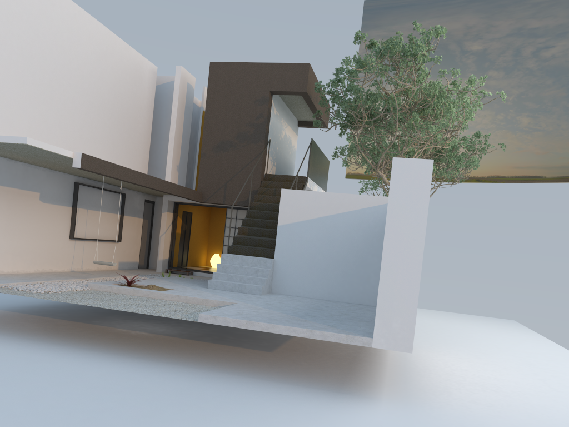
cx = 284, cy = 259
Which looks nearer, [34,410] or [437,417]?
[34,410]

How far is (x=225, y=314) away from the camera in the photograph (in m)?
6.75

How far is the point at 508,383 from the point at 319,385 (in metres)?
3.30

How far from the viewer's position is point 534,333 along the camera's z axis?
569 inches

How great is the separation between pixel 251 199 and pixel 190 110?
3.82m

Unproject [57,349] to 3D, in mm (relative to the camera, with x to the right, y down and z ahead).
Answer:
(-3189, 1265, 6892)

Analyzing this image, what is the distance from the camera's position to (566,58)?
1989cm

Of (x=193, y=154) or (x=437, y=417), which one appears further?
(x=193, y=154)

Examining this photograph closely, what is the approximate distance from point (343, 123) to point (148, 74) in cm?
576

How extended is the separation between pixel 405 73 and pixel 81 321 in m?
8.16

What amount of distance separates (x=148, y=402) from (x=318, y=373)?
274 cm

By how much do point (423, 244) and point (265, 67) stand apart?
8663 millimetres

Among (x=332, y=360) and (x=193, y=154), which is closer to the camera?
(x=332, y=360)

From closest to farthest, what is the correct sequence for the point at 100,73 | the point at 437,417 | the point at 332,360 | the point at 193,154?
the point at 437,417 < the point at 332,360 < the point at 100,73 < the point at 193,154

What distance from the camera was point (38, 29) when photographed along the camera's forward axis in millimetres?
9594

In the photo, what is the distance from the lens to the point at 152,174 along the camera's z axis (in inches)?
583

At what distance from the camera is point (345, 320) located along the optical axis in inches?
293

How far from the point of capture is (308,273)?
34.0ft

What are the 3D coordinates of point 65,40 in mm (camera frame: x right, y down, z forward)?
(-4619, -4613, 10338)

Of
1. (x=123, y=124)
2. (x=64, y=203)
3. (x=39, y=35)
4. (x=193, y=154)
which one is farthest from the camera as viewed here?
(x=193, y=154)

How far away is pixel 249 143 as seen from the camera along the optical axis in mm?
12893

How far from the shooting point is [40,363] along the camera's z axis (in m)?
6.14

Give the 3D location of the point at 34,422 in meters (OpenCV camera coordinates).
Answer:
(-2.21, 1.43, 4.34)
